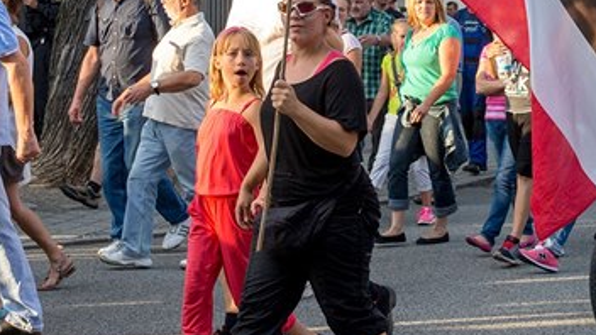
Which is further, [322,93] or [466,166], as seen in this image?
[466,166]

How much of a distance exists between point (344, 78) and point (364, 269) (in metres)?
0.70

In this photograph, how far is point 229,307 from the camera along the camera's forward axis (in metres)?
7.86

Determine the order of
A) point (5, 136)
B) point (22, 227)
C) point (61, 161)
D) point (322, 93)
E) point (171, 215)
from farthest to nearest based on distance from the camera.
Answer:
point (61, 161)
point (171, 215)
point (22, 227)
point (5, 136)
point (322, 93)

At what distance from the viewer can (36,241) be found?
411 inches

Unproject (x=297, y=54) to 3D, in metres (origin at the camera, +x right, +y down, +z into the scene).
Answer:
(0.00, -0.40, 6.84)

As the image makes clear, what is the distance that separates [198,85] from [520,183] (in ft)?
6.84

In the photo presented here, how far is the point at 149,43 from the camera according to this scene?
1179 centimetres

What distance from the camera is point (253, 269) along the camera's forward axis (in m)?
6.80

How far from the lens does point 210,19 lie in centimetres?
2185

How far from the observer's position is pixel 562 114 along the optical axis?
735 centimetres

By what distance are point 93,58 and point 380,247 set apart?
7.54 ft

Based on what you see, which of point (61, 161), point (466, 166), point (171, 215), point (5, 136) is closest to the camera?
point (5, 136)

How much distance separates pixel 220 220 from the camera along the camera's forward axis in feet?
24.5

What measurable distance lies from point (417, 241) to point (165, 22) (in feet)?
8.10

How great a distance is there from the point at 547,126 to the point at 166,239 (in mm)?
5460

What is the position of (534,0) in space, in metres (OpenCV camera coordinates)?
(0.89, -0.63, 7.22)

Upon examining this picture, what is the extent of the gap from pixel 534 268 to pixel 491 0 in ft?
15.2

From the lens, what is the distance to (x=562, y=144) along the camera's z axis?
289 inches

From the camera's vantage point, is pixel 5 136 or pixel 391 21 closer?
pixel 5 136

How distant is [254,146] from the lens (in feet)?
25.2

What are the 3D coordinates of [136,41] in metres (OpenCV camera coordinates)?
(-0.98, -0.77, 11.75)
